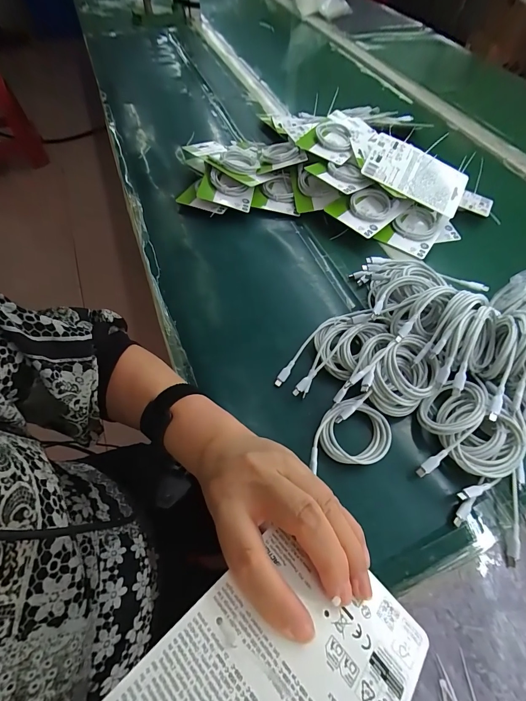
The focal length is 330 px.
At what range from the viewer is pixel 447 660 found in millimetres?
295

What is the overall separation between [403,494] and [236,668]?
0.287m

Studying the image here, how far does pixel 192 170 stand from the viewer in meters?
0.699

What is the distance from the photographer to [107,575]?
0.345 m

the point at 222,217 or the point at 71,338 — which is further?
the point at 222,217

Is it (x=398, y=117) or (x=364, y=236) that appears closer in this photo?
(x=364, y=236)

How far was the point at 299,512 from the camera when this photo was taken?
177 mm

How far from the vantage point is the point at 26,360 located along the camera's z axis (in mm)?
267

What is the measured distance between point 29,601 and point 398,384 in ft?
1.323

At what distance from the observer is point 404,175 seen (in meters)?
0.600

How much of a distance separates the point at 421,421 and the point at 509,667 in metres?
0.225

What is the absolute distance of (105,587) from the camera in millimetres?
338

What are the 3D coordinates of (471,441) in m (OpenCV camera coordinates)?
(0.243, 0.106, 0.388)

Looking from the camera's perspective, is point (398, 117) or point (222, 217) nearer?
point (222, 217)

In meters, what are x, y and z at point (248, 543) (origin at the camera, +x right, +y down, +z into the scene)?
(-0.007, 0.099, 0.172)

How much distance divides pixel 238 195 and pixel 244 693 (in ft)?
2.199

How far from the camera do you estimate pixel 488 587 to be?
0.324m

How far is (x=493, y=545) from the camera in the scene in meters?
0.345

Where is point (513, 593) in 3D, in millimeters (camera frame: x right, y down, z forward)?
(243, 236, 324)

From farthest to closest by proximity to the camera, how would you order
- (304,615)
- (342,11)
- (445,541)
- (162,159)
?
(342,11) > (162,159) > (445,541) > (304,615)

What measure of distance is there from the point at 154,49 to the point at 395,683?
1.657m

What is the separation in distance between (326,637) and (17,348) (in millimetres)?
283

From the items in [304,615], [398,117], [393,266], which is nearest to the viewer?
[304,615]
